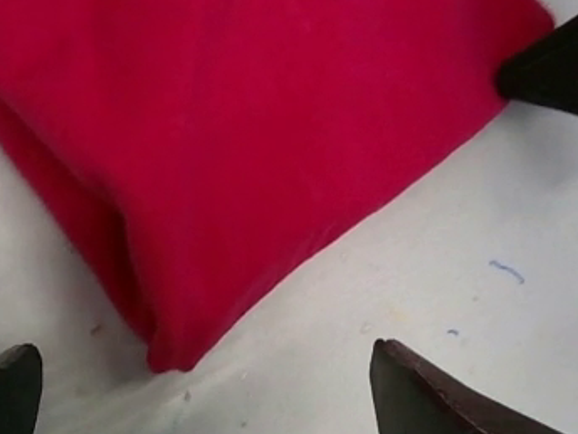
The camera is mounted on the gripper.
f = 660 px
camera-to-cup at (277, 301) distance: Cup not visible
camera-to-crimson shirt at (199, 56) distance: 0.183 meters
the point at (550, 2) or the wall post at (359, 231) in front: Not in frame
